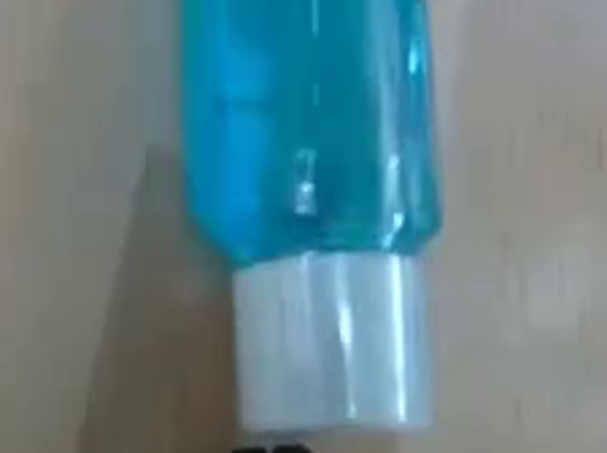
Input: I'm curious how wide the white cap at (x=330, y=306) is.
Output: 0.9in
